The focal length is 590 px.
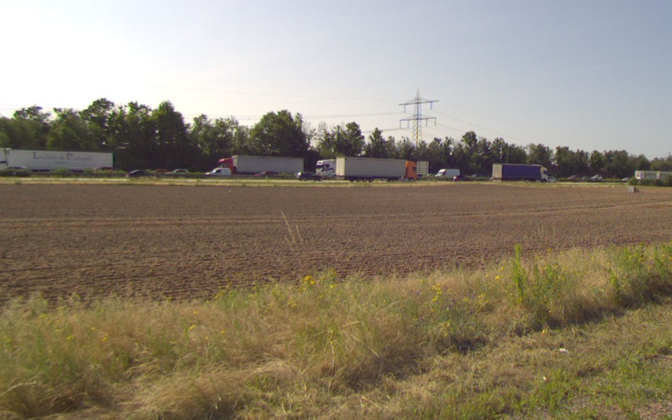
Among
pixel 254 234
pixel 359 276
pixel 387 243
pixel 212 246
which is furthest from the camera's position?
pixel 254 234

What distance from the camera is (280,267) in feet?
40.3

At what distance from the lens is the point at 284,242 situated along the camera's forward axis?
674 inches

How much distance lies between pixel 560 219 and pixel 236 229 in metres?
18.5

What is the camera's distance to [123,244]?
51.6 feet

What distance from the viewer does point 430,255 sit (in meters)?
14.7

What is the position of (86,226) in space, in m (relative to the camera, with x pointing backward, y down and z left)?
(-22.22, 0.52, 8.79)

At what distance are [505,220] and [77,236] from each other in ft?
65.3

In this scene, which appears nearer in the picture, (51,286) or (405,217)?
(51,286)

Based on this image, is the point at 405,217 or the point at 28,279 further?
the point at 405,217

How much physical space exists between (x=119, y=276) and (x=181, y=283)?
1393 millimetres

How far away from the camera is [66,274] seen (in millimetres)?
10914

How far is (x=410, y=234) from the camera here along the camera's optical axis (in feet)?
67.5

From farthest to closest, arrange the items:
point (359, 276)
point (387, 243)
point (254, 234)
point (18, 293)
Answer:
point (254, 234) → point (387, 243) → point (359, 276) → point (18, 293)

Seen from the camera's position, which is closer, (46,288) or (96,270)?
(46,288)

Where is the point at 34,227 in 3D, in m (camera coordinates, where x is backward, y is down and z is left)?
(-21.29, 0.53, 10.10)

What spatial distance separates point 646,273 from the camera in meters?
7.84

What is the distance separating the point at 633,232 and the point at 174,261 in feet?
63.6

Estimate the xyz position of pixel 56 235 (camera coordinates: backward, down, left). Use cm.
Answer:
(-1774, 68, 780)

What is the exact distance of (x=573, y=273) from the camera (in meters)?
8.50

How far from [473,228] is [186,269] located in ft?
50.3

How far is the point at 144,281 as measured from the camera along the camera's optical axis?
10.3 m

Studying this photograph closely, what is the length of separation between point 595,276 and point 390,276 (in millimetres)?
4245
